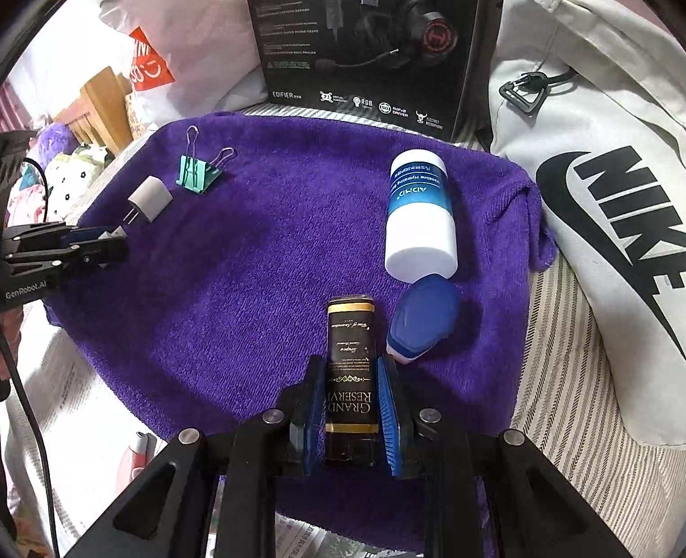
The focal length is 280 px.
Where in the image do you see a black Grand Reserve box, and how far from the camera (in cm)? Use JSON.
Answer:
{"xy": [350, 365], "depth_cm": 11.3}

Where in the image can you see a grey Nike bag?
[615,239]

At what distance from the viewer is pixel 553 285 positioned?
14.0 cm

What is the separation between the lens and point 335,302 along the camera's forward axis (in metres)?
0.130

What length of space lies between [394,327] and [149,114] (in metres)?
0.391

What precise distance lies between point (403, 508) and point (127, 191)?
312 mm

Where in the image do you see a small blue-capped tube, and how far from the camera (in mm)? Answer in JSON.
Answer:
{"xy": [424, 322], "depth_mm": 98}

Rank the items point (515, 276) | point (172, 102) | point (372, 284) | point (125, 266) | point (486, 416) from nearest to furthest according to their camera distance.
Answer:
point (486, 416) < point (515, 276) < point (372, 284) < point (125, 266) < point (172, 102)

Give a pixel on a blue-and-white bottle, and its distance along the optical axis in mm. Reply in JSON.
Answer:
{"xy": [420, 214], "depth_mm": 122}

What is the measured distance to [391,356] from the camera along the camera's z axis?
0.113m

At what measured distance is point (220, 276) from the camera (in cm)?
15.3

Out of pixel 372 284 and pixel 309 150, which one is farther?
pixel 309 150

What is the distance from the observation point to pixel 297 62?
20.5cm

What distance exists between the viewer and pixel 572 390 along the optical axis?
108 millimetres

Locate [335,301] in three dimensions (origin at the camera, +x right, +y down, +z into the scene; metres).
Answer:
(-0.004, 0.011, 0.130)

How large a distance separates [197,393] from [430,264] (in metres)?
0.134

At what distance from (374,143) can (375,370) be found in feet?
0.456

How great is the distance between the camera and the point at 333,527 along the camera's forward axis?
0.271 ft

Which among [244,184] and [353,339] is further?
[244,184]

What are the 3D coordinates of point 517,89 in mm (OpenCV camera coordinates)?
(116, -132, 127)

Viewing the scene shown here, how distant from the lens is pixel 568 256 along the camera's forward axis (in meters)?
0.133
